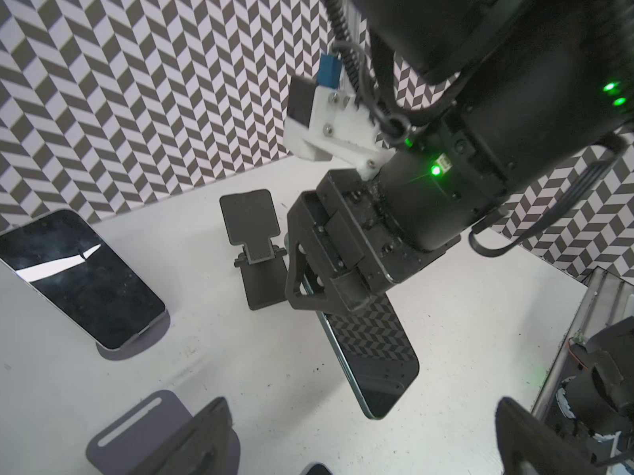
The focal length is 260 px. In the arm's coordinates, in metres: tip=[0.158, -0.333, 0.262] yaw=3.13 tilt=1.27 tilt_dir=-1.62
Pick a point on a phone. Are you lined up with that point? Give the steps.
Phone: pixel (54, 251)
Where the gripper would land if lowered straight down: below the picture
Offset right in the picture: about -0.300 m
Offset up in the picture: about 0.171 m
Picture right, in the arm's axes = (cos(yaw), sin(yaw)) = (cos(3.13), sin(3.13)) = (-1.000, 0.012)
Picture up, in the arm's axes = (-sin(yaw), cos(yaw)) = (-0.012, -1.000)
Move = offset right * picture right + offset up * picture up = -0.300 * (-1.000, 0.012) + 0.171 * (-0.012, -1.000) = (0.298, -0.175) m
Target = tip + move = (0.158, -0.333) + (0.298, -0.175) = (0.456, -0.508) m
Distance to move = sqrt(0.298^2 + (-0.175)^2) = 0.346 m
Lined up (within 0.02 m)? 0.346 >= 0.02, so no
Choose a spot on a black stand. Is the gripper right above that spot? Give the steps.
Black stand: pixel (249, 215)
Where the gripper would land if lowered straight down: below the picture
Offset right in the picture: about -0.128 m
Offset up in the picture: about 0.275 m
Picture right, in the arm's axes = (cos(yaw), sin(yaw)) = (cos(3.13), sin(3.13)) = (-1.000, 0.012)
Picture up, in the arm's axes = (-sin(yaw), cos(yaw)) = (-0.012, -1.000)
Move = offset right * picture right + offset up * picture up = -0.128 * (-1.000, 0.012) + 0.275 * (-0.012, -1.000) = (0.125, -0.277) m
Target = tip + move = (0.158, -0.333) + (0.125, -0.277) = (0.283, -0.610) m
Distance to move = sqrt(0.125^2 + (-0.277)^2) = 0.304 m
Lined up (within 0.02 m)? 0.304 >= 0.02, so no
